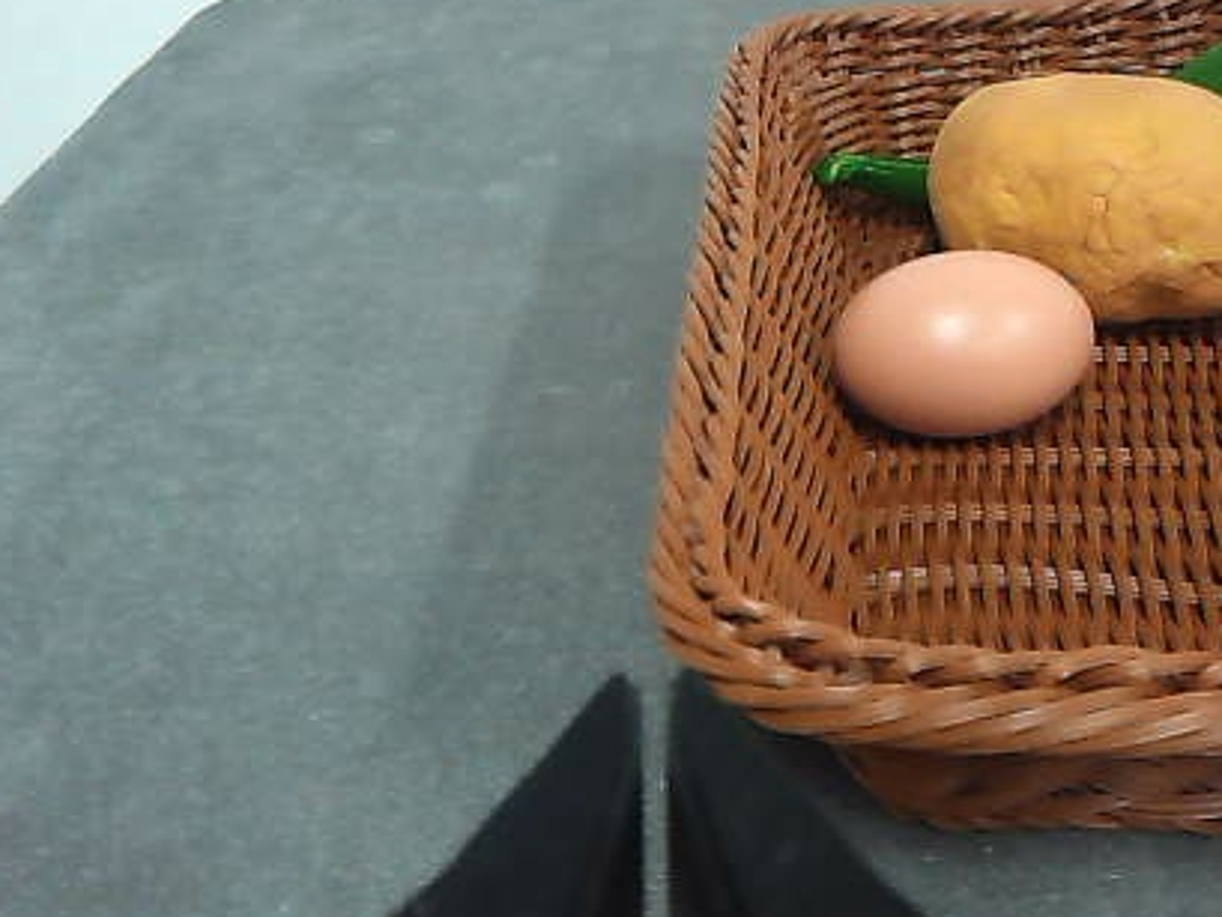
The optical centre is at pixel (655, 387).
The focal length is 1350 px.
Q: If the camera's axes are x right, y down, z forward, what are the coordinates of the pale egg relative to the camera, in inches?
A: (2.7, -0.4, 11.8)
